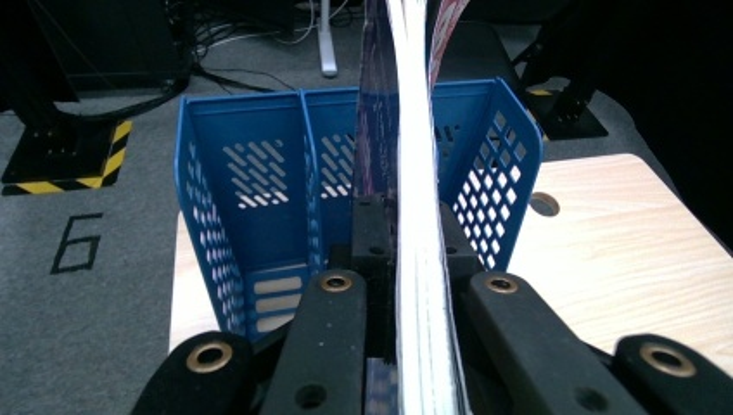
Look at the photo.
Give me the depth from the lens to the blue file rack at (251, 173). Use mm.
341 mm
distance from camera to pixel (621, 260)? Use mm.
550 mm
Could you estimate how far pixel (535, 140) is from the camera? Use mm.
279 mm
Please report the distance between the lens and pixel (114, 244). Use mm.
1166 mm
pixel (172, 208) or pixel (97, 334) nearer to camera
pixel (97, 334)
